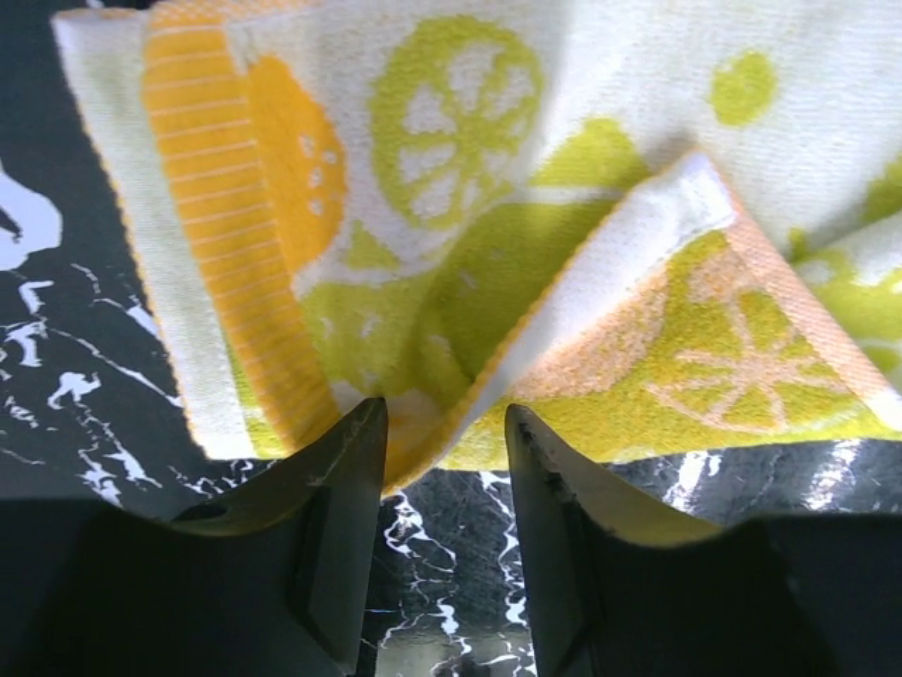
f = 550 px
The Euclidean distance from the gripper fingertips to the towel at (455, 210) is five centimetres.
